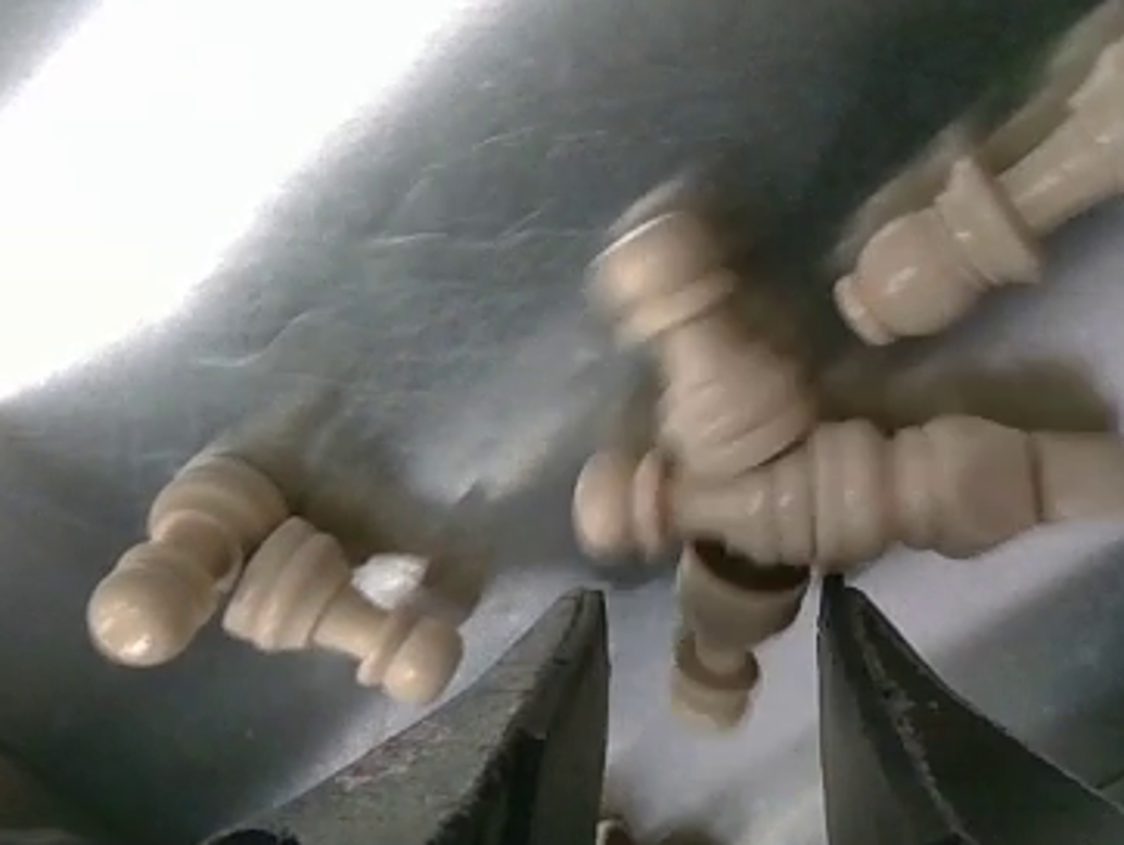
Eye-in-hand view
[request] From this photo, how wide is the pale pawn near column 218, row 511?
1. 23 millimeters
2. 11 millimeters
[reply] 2
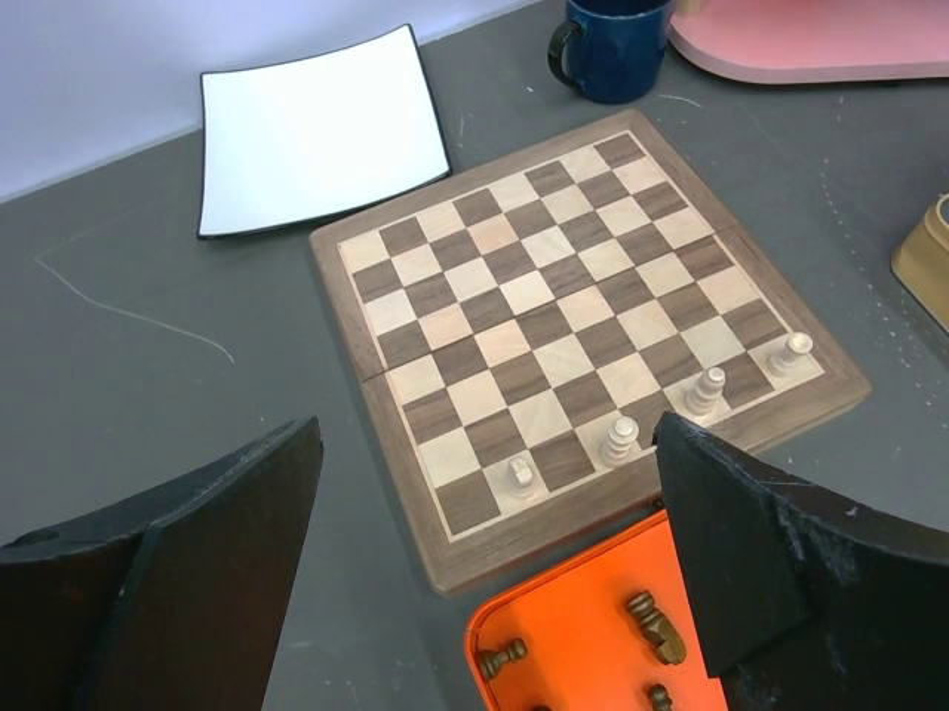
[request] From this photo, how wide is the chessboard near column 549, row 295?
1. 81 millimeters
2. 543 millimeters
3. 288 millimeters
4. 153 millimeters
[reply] 3
